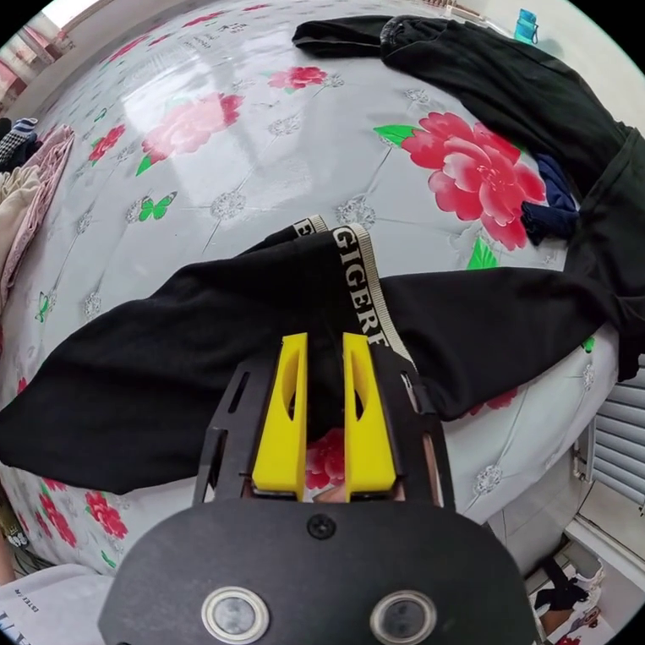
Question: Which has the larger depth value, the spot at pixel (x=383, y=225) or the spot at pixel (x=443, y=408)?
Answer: spot at pixel (x=383, y=225)

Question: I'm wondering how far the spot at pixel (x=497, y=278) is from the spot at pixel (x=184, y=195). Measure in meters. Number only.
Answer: 0.367

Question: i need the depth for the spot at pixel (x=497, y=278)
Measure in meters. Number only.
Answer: 0.211

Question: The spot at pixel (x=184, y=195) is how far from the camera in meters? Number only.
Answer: 0.239

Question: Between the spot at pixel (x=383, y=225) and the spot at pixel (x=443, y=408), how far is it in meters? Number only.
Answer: 0.184

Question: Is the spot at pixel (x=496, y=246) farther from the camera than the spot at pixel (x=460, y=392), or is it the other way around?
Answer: spot at pixel (x=496, y=246)

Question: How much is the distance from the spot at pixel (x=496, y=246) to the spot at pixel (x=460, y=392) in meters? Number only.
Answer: 0.180

